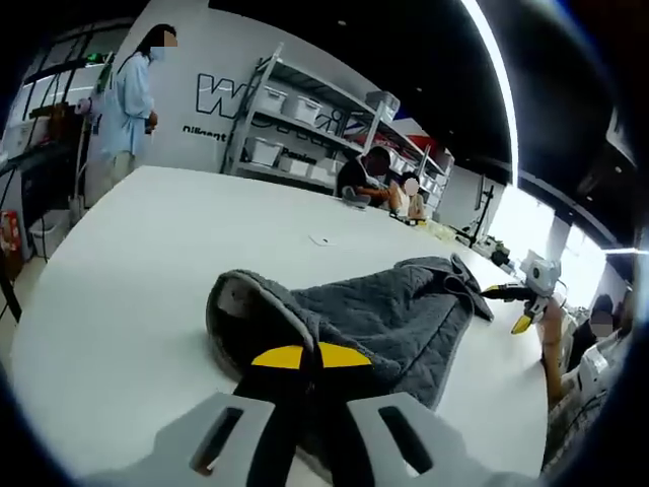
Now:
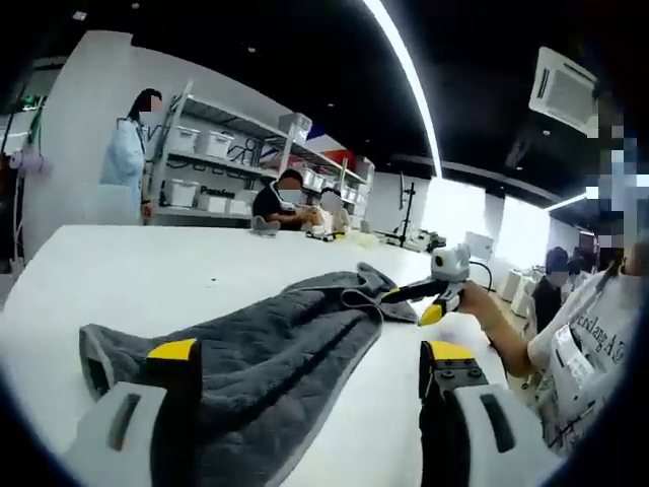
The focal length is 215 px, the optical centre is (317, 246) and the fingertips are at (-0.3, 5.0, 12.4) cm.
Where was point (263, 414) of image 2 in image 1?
[406, 375]
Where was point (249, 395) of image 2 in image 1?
[408, 358]
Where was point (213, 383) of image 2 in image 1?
[375, 344]
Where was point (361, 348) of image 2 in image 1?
[460, 331]
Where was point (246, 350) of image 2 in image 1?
[384, 314]
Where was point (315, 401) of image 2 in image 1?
[437, 369]
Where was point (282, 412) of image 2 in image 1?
[418, 375]
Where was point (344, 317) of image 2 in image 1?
[448, 299]
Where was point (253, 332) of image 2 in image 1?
[387, 297]
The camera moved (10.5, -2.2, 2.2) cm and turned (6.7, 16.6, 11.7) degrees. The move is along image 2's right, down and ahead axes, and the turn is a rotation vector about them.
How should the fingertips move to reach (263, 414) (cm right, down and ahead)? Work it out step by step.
In image 1: (406, 375)
Lens distortion: too large to triangulate
Estimated depth ≈ 14.1 cm
Right of the camera ≈ -4.8 cm
Down from the camera ≈ 14.8 cm
Offset = (right, down, depth) − fingertips = (-4.8, 14.8, 14.1) − (-0.3, 5.0, 12.4) = (-4.5, 9.8, 1.7) cm
Would closing now pinch that exact spot? no
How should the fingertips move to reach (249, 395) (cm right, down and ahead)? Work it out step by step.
In image 1: (408, 358)
Lens distortion: too large to triangulate
Estimated depth ≈ 14.0 cm
Right of the camera ≈ -5.6 cm
Down from the camera ≈ 12.4 cm
Offset = (right, down, depth) − fingertips = (-5.6, 12.4, 14.0) − (-0.3, 5.0, 12.4) = (-5.3, 7.4, 1.6) cm
Would closing now pinch that exact spot? no
